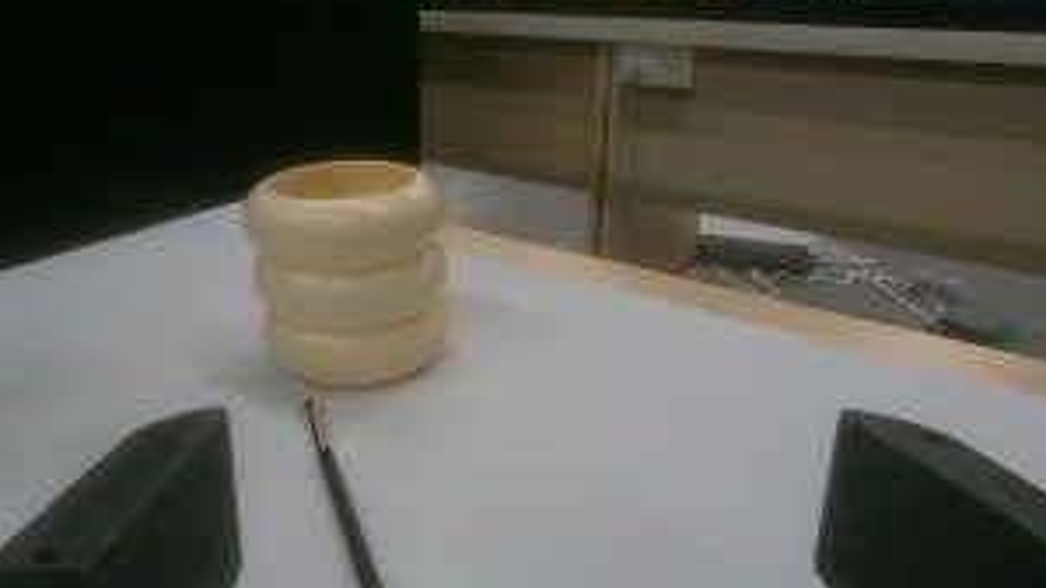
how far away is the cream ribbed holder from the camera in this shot 35.5 centimetres
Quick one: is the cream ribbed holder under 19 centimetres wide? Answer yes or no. yes
